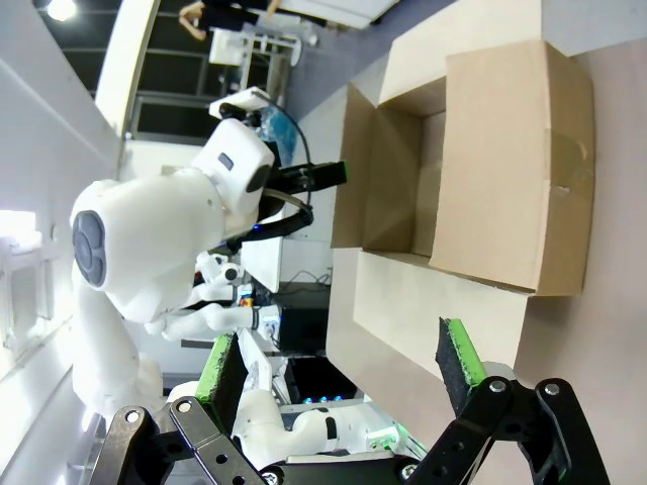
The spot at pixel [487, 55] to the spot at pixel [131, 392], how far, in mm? 621 millimeters
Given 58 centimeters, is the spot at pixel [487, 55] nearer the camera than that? Yes
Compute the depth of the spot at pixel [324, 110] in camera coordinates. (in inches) 136.7 inches
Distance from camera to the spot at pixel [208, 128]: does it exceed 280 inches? No
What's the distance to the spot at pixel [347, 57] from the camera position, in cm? 300.0 centimeters
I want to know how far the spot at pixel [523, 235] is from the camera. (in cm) 30.7 centimeters
